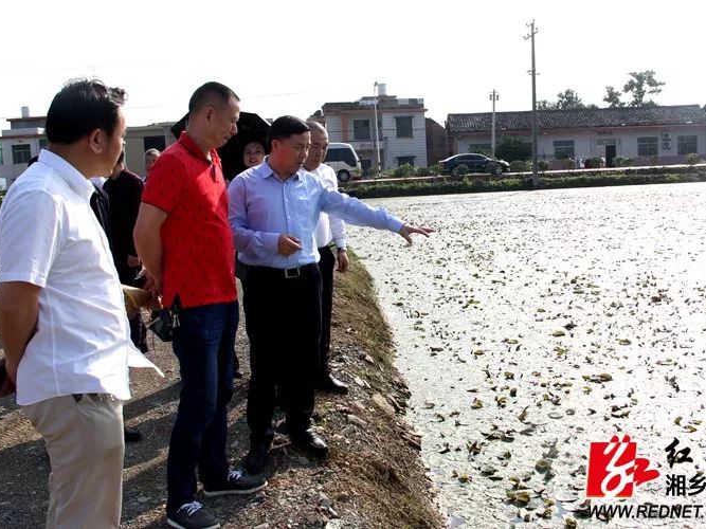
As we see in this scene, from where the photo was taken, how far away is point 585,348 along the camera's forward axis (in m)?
7.26

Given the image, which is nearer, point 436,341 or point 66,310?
point 66,310

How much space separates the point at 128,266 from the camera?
5434 millimetres

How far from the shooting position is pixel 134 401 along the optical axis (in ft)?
17.6

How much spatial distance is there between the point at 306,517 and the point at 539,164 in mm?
46067

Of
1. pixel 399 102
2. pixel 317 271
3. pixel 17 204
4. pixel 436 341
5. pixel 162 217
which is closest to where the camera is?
pixel 17 204

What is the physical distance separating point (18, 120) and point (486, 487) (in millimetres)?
71202

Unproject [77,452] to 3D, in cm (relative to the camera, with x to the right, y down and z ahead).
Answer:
(-88, 60, 229)

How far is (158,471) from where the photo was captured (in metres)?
4.10

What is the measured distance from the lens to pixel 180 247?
3202mm

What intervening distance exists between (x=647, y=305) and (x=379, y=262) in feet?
21.4

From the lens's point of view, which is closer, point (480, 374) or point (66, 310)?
point (66, 310)

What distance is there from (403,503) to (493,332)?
445 centimetres

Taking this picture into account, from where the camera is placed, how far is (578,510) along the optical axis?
4110 mm

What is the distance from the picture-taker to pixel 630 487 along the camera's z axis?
171 inches

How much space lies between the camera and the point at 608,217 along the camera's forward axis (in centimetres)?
2056

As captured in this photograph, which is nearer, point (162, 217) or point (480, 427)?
point (162, 217)

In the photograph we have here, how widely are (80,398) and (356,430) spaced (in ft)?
8.62

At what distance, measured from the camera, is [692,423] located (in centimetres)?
515

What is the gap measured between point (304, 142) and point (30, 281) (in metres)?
2.09

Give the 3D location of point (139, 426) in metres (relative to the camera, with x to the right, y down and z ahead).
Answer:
(-1.44, 1.10, 4.83)

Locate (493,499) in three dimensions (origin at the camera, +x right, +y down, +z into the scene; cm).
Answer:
(85, 142, 434)

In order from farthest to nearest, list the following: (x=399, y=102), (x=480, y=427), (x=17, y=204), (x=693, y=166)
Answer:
(x=399, y=102)
(x=693, y=166)
(x=480, y=427)
(x=17, y=204)
